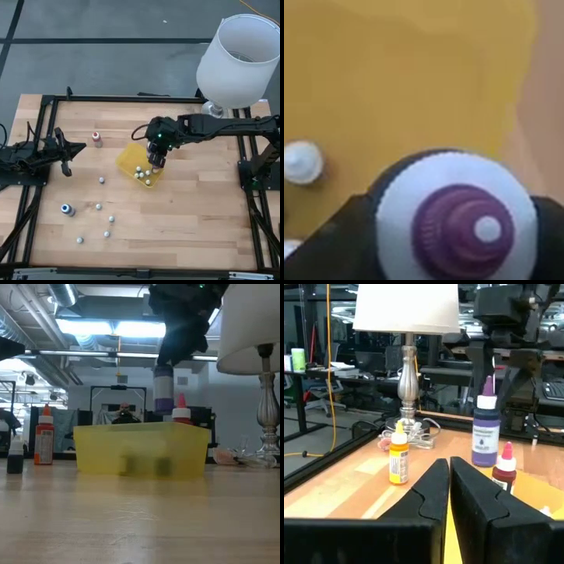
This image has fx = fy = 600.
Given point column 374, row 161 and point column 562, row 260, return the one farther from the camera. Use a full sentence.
Out of point column 374, row 161 and point column 562, row 260, the one further from the camera is point column 374, row 161.
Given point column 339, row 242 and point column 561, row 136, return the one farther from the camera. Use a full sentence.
Out of point column 339, row 242 and point column 561, row 136, the one further from the camera is point column 561, row 136.
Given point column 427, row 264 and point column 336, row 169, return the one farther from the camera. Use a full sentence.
Out of point column 427, row 264 and point column 336, row 169, the one further from the camera is point column 336, row 169.
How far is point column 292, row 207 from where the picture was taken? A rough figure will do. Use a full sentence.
The distance from the camera to point column 292, row 207 is 28 cm.
